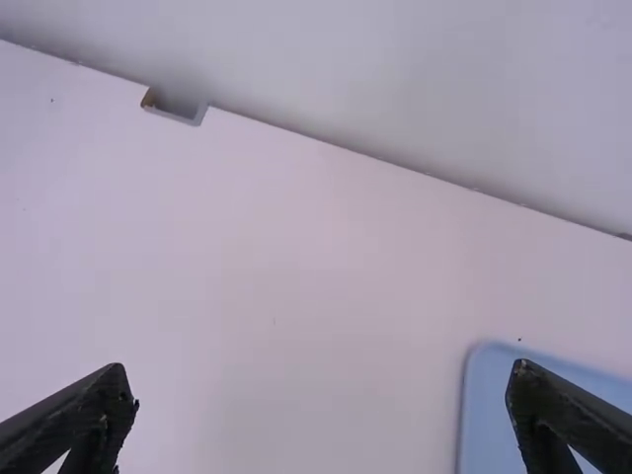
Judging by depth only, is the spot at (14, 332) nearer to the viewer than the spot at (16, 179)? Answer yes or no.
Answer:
Yes
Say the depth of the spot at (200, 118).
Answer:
41.6 centimetres
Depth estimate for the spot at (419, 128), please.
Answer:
41.8 centimetres
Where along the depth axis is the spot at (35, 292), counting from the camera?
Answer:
31.6 centimetres
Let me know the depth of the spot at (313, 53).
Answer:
36.4 centimetres
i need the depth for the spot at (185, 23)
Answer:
36.7 centimetres
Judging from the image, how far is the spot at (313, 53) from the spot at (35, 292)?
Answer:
32.1 centimetres
